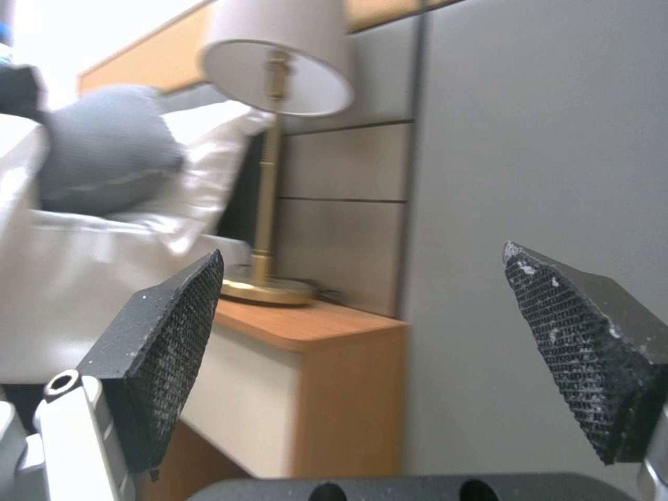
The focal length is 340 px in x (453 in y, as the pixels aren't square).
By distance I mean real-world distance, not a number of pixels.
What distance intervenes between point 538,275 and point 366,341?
45.3 cm

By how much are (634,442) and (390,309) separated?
0.613m

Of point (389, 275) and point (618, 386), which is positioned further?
point (389, 275)

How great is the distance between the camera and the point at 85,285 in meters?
0.546

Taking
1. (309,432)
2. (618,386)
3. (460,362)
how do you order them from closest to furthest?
(618,386)
(309,432)
(460,362)

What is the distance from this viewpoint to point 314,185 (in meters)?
0.811

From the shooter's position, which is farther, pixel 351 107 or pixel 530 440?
pixel 351 107

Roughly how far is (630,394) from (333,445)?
0.453 m

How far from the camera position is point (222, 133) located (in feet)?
2.678

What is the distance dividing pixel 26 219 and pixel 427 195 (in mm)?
637

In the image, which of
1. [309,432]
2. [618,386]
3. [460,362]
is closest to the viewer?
[618,386]

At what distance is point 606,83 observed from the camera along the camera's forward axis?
1.671 feet

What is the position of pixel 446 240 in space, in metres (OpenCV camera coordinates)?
(0.204, -0.014, 0.631)

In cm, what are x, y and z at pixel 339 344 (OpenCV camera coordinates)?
(0.4, 10.0, 48.4)

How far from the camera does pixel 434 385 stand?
633mm

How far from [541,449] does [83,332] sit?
747 millimetres

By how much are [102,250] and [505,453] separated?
0.719m

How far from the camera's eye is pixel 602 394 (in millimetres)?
83

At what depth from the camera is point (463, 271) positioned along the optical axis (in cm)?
61.2

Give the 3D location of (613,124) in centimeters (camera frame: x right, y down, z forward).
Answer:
(41.1, -14.0, 50.2)

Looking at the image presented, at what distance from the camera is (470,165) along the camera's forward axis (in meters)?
0.612

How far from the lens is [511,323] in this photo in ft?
1.852
